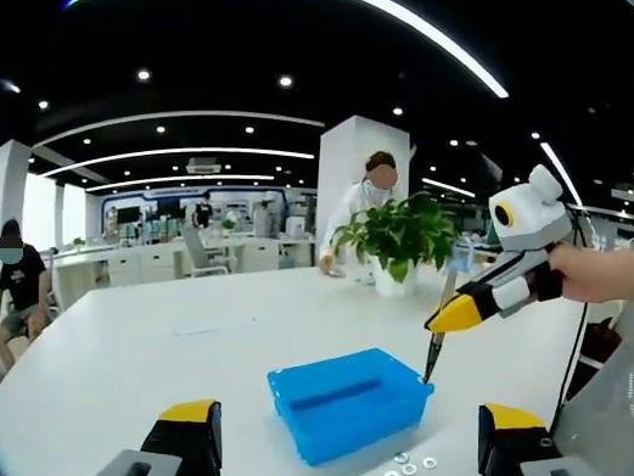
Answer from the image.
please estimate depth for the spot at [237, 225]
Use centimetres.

~500.6 centimetres

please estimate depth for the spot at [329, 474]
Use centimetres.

~16.8 centimetres

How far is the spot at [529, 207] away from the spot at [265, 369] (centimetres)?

~42.2 centimetres

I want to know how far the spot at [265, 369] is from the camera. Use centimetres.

~37.1 centimetres

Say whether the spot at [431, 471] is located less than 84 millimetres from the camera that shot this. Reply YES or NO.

NO

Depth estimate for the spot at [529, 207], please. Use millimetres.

~177 millimetres

